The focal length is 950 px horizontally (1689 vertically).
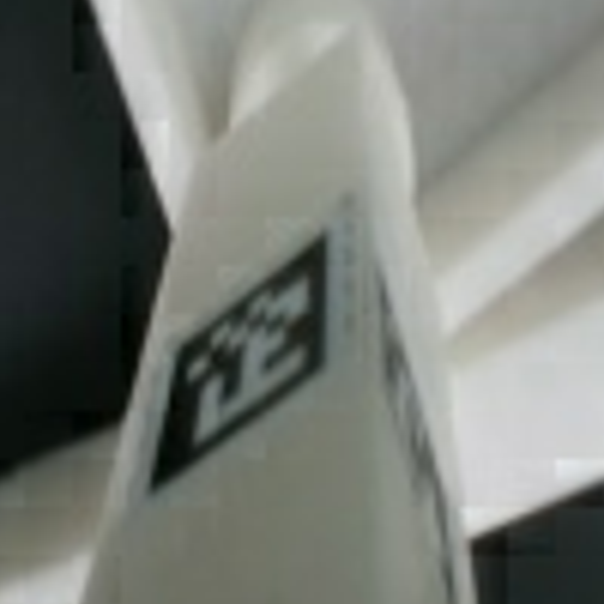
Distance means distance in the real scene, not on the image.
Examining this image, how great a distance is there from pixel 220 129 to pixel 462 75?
0.05 metres

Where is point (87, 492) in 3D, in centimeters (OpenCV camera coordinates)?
(-4.5, 2.2, 19.8)

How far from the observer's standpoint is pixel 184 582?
80 mm

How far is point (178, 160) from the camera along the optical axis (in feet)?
0.56

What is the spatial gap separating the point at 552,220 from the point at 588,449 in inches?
1.02

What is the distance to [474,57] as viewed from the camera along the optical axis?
194 mm

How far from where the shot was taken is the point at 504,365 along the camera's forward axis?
0.586 ft

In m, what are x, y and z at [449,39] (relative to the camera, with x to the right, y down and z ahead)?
(0.030, -0.030, 0.192)

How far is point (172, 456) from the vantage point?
0.09 meters

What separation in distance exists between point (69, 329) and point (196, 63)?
43 millimetres

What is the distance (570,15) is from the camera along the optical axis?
0.19 m

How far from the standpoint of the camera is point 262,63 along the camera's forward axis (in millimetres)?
179

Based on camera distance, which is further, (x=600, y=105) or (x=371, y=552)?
(x=600, y=105)

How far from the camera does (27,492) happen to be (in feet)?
0.67

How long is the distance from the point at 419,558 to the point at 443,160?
0.12 meters

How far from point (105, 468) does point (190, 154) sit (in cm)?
4.7

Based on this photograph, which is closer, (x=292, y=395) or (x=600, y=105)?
(x=292, y=395)

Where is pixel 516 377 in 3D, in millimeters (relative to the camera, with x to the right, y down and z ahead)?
(40, 8, 179)

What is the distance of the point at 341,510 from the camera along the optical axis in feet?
0.27

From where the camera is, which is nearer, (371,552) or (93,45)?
(371,552)

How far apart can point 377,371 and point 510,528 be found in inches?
5.72
